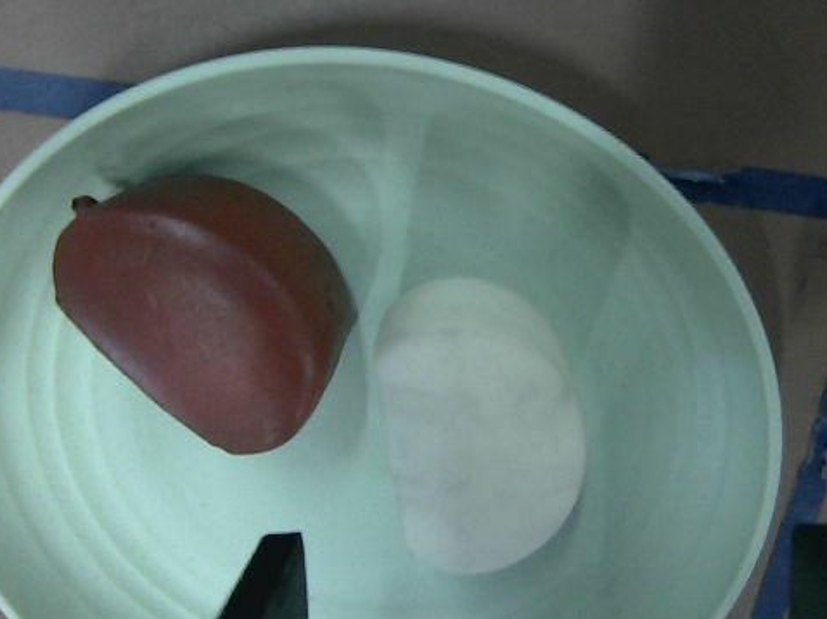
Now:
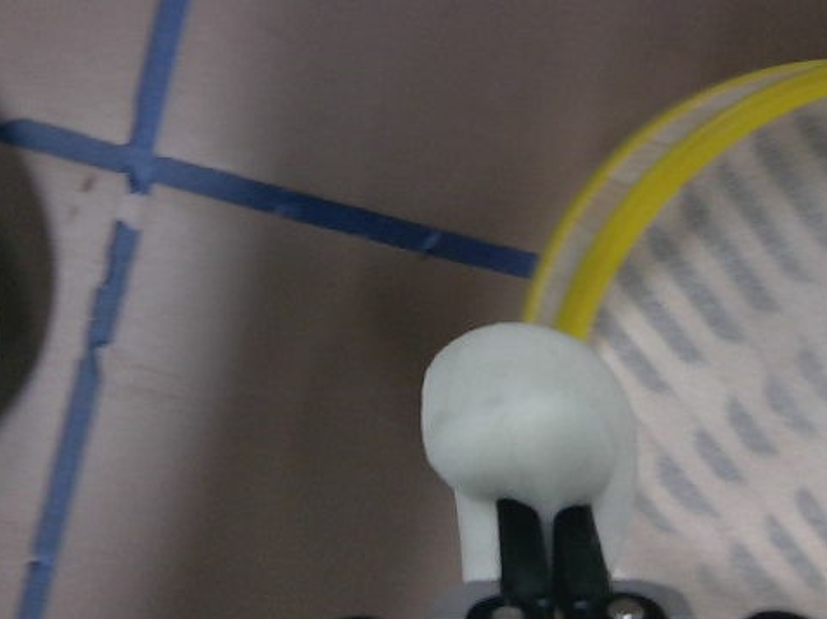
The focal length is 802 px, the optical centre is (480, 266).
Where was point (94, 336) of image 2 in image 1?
[823, 436]
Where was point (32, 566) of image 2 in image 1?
out of view
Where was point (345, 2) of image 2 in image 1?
out of view
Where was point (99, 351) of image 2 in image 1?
out of view
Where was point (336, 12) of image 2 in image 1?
out of view
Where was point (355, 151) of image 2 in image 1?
out of view
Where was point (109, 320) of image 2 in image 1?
out of view
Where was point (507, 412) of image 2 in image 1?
out of view
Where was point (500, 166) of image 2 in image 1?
out of view
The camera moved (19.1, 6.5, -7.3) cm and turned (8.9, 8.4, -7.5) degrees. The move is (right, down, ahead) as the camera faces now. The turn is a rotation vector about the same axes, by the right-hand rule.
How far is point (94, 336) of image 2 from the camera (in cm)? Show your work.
In image 1: (823, 436)
Lens distortion: small
Without the rotation = (823, 436) rotated by (-8.9, -8.4, 7.5) degrees = (672, 596)
Shift in x = 672 - 94 = 578 px
Pixels from centre = 672 - 480 = 192 px
Depth = (focal length * move right - pixels from centre * move ahead) / shift = (802 * 19.1 - 192 * (-7.3)) / 578 = (15318.2 - (-1401.6)) / 578 = 16719.8 / 578 = 28.9 cm
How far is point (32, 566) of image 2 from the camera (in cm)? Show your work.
In image 1: out of view, so can't triangulate
Depth by eye ≈ 30.6 cm
